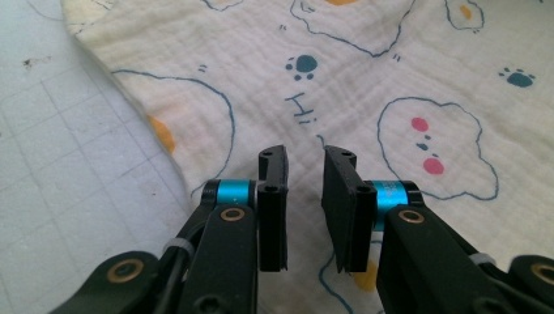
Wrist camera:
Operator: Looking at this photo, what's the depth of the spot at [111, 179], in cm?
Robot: 11.3cm
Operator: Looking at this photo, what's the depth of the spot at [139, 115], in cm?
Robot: 12.9cm
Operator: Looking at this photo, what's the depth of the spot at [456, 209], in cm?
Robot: 11.3cm
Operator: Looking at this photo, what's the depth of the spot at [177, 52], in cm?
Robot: 15.0cm
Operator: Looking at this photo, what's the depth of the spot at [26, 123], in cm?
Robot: 12.4cm
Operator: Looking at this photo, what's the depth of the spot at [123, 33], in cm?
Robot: 15.6cm
